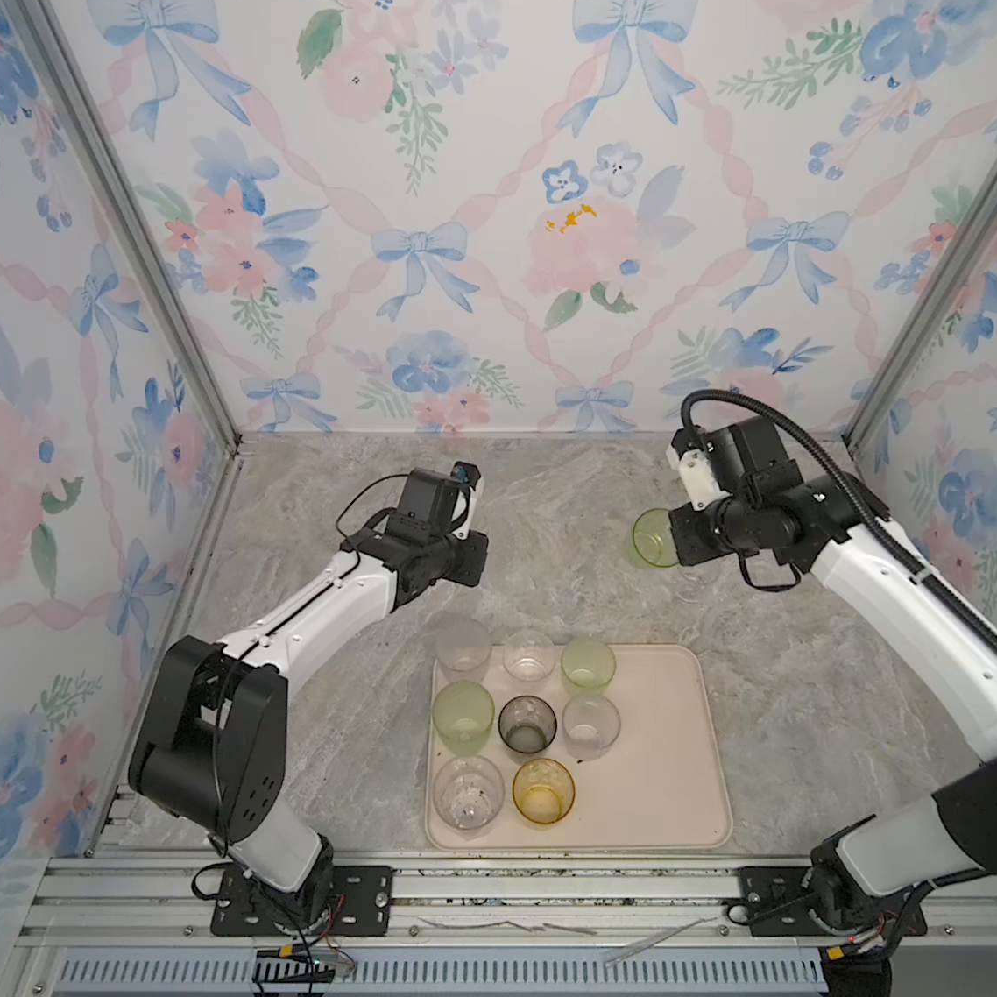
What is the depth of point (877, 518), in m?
0.531
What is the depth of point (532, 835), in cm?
80.0
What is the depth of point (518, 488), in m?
1.174
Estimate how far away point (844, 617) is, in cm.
100.8
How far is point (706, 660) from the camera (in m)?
0.964
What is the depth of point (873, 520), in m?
0.518
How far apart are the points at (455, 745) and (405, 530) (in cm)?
33.3
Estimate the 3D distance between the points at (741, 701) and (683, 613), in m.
0.152
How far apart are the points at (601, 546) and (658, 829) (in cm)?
43.6
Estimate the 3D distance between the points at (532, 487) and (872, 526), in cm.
70.4
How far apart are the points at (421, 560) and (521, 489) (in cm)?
51.9
